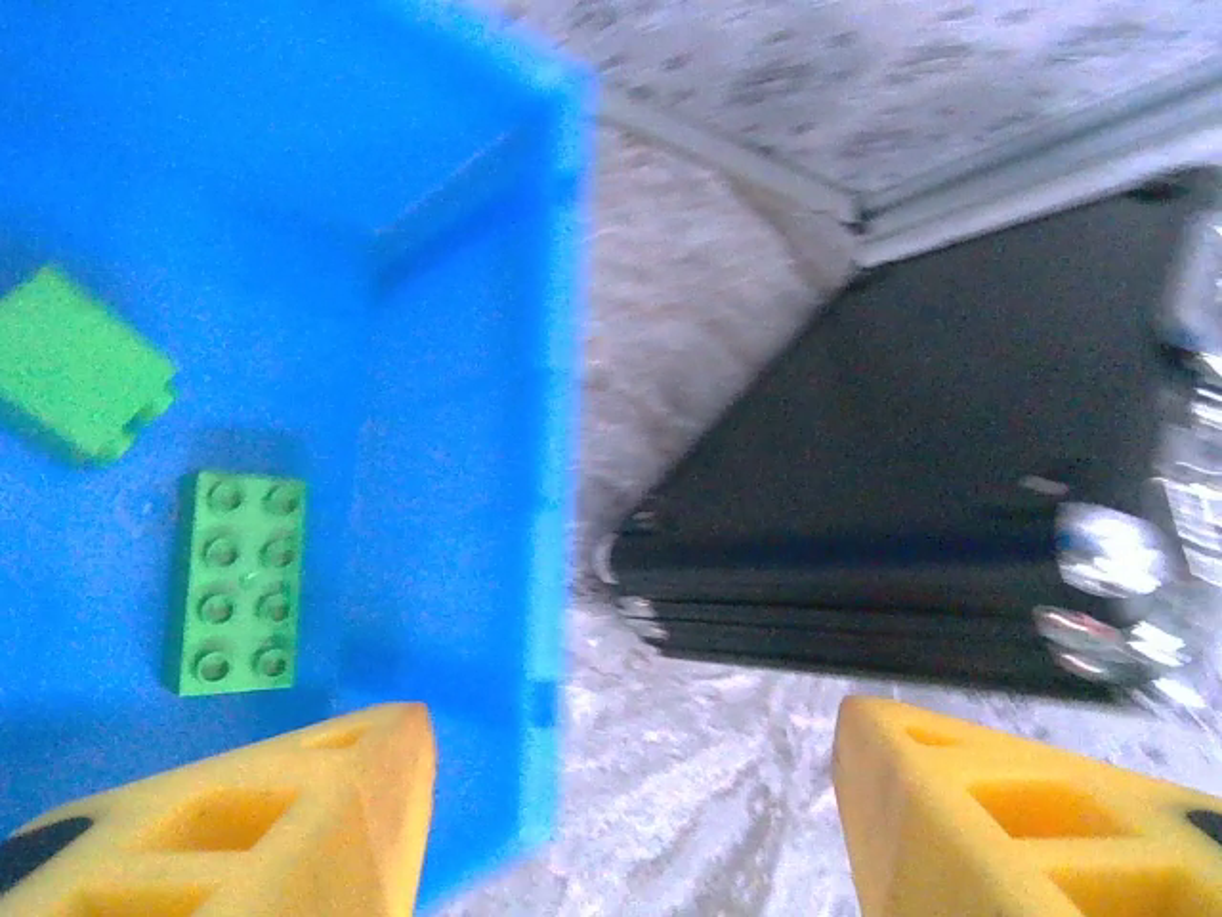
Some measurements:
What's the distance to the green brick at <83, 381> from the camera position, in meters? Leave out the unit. 0.191
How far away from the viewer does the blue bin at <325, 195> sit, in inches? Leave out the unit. 10.0
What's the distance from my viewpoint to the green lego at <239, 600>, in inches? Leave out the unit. 8.6
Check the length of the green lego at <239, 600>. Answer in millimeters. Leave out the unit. 63
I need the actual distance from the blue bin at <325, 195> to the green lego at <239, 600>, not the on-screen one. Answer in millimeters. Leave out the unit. 136
